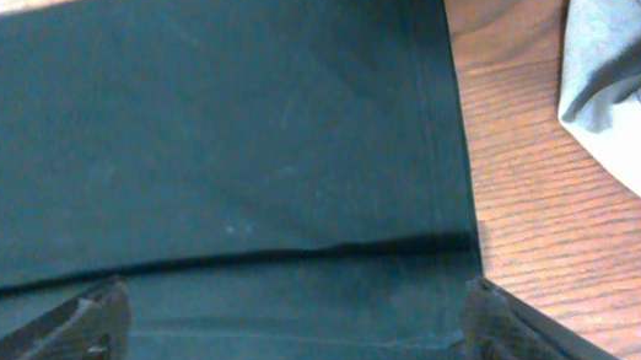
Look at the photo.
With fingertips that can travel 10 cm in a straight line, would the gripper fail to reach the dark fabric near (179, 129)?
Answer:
Yep
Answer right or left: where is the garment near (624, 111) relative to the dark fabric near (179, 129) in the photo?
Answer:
Right
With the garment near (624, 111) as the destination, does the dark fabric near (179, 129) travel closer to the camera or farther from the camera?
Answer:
Closer
